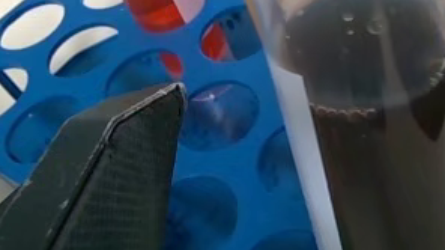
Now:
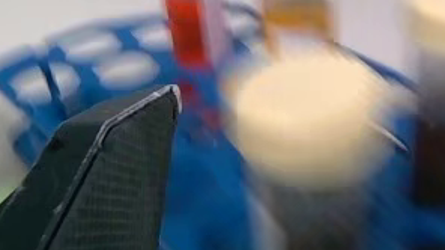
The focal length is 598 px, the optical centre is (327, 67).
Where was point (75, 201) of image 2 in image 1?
on the gripper
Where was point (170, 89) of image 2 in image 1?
on the gripper
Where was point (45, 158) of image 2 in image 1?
on the gripper
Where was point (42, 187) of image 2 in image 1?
on the gripper
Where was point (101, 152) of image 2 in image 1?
on the gripper
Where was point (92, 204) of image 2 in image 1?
on the gripper
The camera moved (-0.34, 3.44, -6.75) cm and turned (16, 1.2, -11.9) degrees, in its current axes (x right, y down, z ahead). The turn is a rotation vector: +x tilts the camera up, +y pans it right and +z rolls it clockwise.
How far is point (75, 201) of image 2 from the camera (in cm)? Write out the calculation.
Same point in image 1: it moves with the camera, so can't triangulate
Depth by eye ≈ 6.4 cm
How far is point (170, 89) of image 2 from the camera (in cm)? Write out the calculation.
Same point in image 1: it moves with the camera, so can't triangulate
Depth by eye ≈ 9.8 cm
